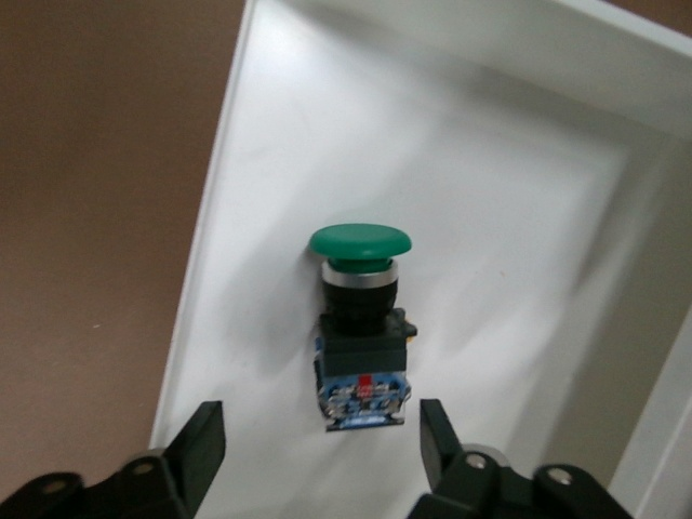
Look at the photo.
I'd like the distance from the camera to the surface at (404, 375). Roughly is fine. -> 8 inches.
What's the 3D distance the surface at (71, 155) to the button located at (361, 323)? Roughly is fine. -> 7 inches.
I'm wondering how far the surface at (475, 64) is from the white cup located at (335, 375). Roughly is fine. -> Not in view.
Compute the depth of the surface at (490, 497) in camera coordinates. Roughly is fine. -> 4 inches.
